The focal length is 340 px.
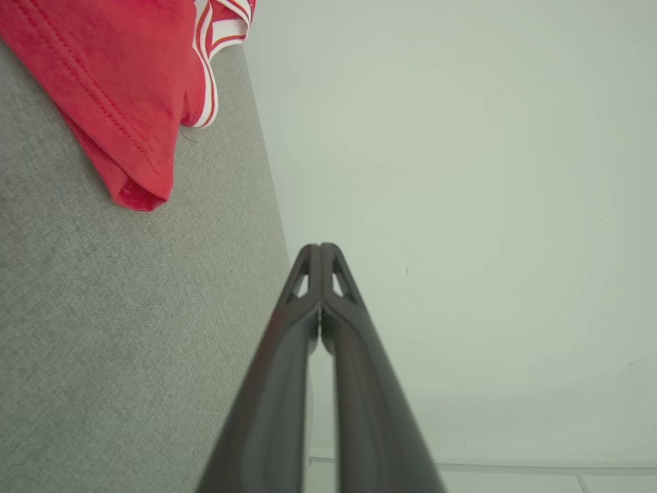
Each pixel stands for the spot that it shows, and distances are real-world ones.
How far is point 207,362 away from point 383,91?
424 mm

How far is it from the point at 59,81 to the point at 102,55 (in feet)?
0.07

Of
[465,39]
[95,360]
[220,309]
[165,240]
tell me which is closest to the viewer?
[95,360]

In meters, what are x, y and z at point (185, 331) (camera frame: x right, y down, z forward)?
(-0.103, 0.061, 0.234)

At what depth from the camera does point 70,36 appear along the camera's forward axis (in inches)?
4.39

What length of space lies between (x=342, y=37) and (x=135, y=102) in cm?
38.6

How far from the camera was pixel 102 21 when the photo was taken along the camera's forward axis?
117 millimetres

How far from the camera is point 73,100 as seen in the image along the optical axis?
12.3 centimetres

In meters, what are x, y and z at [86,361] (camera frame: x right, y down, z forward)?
(-0.116, 0.056, 0.151)

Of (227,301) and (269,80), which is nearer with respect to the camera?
(227,301)

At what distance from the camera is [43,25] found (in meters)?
0.10

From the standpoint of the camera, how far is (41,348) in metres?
0.13

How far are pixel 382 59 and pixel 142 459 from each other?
502 millimetres

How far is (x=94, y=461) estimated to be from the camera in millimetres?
155

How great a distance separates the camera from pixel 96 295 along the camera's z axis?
15.6cm

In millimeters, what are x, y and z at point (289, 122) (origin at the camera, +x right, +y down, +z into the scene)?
(-62, -197, 518)

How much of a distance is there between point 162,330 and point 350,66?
0.42 meters

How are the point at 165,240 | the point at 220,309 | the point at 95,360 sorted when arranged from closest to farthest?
the point at 95,360 < the point at 165,240 < the point at 220,309

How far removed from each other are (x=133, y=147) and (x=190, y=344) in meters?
0.15

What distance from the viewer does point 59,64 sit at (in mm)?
114

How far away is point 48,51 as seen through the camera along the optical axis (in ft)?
0.36

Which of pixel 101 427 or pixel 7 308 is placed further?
pixel 101 427

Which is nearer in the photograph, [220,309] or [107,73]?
[107,73]
